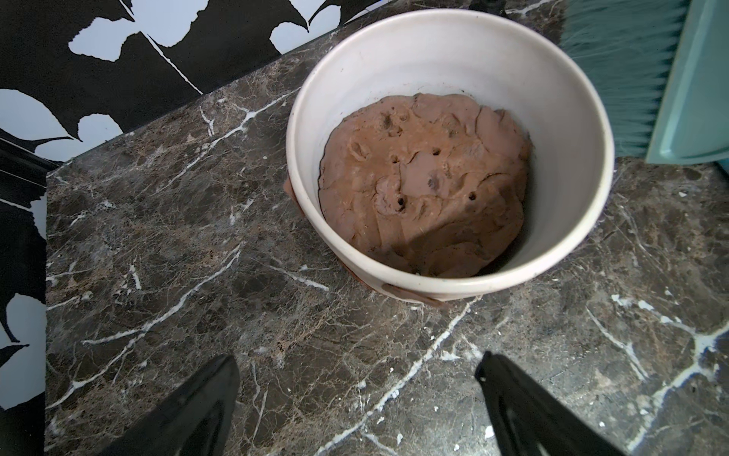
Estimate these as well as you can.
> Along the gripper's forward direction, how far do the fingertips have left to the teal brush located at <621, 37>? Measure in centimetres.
14.0 cm
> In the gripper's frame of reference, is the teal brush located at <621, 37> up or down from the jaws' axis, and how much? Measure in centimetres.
up by 11.3 cm
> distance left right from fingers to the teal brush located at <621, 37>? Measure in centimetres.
right by 17.5 cm
